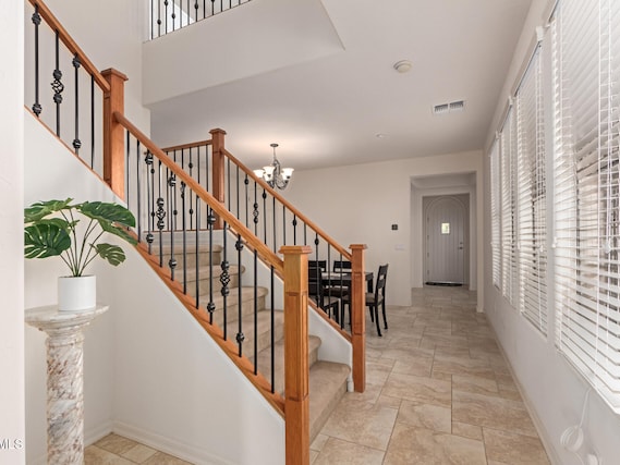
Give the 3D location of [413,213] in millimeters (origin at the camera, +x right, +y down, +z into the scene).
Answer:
(2515, -455, 8102)

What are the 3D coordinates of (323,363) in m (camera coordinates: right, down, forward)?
(0.11, 1.12, 2.80)

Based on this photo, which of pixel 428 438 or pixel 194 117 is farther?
pixel 194 117

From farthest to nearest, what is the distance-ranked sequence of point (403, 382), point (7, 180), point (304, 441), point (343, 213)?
point (343, 213) → point (403, 382) → point (304, 441) → point (7, 180)

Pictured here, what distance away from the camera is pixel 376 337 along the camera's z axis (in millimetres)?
4390

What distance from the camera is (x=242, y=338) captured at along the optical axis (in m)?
1.82

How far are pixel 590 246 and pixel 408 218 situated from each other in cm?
495

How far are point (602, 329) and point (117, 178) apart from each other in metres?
2.82

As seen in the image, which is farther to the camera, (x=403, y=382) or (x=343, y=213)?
(x=343, y=213)

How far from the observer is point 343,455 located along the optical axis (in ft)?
6.37

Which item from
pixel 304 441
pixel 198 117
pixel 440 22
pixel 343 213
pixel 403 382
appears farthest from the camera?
pixel 343 213

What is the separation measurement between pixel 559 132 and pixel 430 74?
62.9 inches

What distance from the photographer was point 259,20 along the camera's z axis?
9.88 ft

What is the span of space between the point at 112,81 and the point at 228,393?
227cm

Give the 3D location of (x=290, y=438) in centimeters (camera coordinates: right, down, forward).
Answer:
(-10, 106, 167)

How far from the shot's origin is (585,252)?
157 cm

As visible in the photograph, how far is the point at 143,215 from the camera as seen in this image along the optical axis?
4.14m

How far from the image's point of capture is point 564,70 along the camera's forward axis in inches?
68.3

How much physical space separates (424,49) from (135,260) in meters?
2.74

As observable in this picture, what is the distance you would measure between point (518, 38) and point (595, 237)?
1982mm

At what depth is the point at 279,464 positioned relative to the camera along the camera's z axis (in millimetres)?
1707

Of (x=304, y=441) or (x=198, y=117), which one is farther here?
(x=198, y=117)

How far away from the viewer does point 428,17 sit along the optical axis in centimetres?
234
